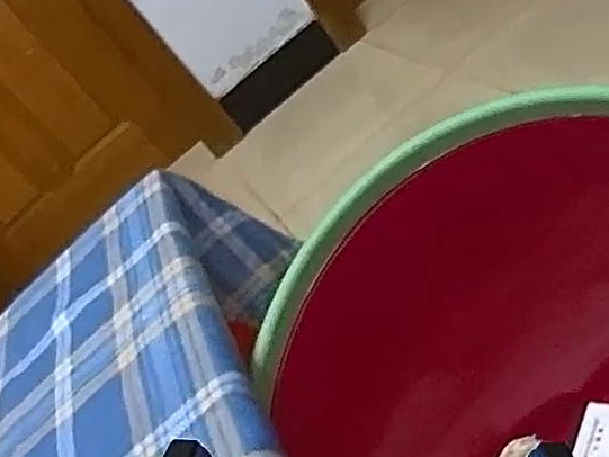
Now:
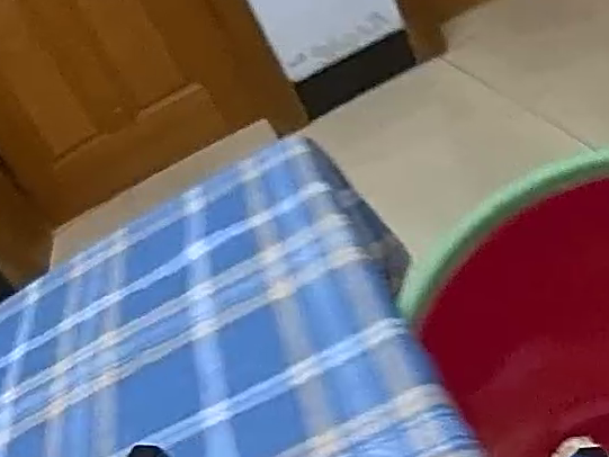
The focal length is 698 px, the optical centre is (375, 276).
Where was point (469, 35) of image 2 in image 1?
[386, 12]
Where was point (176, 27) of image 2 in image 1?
[91, 72]
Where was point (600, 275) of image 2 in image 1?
[490, 257]
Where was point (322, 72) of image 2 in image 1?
[244, 82]
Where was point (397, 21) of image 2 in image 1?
[309, 14]
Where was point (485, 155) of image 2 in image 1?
[420, 131]
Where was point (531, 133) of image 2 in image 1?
[462, 97]
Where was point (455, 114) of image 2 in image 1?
[383, 95]
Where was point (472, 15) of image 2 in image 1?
out of view
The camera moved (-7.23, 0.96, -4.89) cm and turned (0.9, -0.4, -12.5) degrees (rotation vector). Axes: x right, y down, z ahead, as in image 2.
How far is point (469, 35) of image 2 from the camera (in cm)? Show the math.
Same point in image 1: (386, 12)
Lens distortion: too large to triangulate
Depth: about 195.2 cm
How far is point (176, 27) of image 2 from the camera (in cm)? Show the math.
Same point in image 1: (91, 72)
Lens distortion: too large to triangulate
Depth: about 183.3 cm
